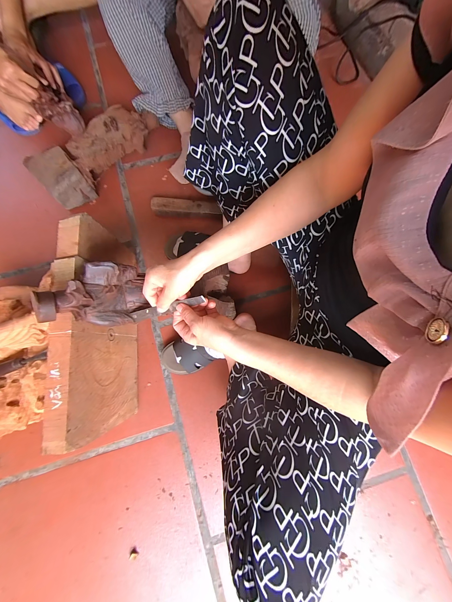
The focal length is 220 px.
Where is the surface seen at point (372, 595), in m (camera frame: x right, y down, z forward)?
(0.327, 0.658, 0.483)

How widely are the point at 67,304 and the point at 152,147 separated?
1.995ft

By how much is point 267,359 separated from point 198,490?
0.44 m

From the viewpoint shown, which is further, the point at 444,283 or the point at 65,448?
the point at 65,448

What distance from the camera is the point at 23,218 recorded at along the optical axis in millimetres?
642

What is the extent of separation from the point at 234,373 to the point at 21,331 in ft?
1.32

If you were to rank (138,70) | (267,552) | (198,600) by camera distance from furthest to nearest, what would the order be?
(138,70)
(198,600)
(267,552)

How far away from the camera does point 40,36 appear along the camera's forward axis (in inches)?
30.48

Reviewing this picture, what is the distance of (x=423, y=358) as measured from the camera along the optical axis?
0.14 metres

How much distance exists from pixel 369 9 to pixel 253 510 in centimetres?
140.7

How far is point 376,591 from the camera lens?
0.48 meters

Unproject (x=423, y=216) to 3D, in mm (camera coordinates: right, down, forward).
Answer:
(133, -57, 145)

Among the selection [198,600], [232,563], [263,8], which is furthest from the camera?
[198,600]

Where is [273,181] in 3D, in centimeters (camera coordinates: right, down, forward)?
(7.3, -18.4, 33.4)

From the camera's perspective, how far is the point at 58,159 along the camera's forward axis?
0.57 m

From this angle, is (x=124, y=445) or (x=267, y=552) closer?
(x=267, y=552)

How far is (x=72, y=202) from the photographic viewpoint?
0.62m

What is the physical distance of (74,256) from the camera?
0.38m

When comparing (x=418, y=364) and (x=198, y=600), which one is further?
(x=198, y=600)

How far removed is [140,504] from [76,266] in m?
0.55

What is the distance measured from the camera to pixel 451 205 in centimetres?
15.2

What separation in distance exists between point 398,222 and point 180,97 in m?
0.74

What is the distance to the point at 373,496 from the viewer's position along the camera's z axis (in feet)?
1.71
